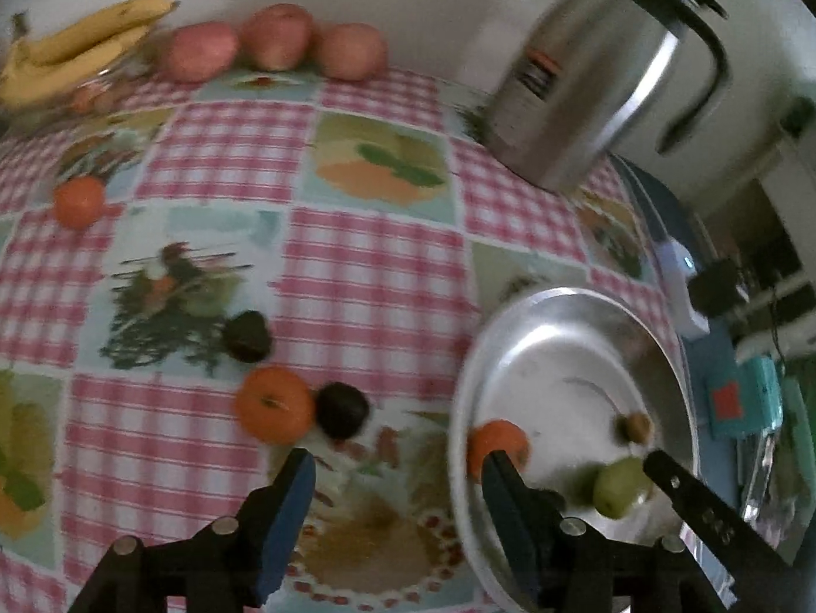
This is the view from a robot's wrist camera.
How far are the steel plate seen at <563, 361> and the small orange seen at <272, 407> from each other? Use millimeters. 191 millimeters.
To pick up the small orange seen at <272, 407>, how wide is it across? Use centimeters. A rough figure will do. 4 centimeters.
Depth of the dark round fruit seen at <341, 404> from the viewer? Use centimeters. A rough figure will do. 16 centimeters.
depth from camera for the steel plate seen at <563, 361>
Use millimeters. 233 millimeters.
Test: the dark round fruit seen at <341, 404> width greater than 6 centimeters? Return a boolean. False
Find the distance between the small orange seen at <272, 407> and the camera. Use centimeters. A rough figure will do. 15 centimeters.
